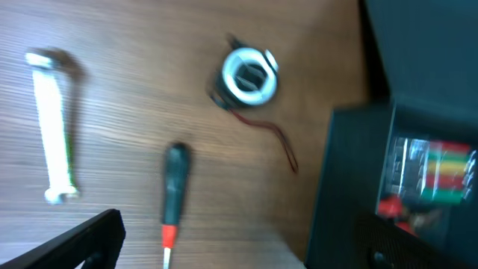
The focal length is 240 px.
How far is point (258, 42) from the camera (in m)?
0.252
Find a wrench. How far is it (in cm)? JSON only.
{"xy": [42, 60], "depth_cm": 18.2}
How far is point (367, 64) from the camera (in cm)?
28.2
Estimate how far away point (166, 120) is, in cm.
23.3
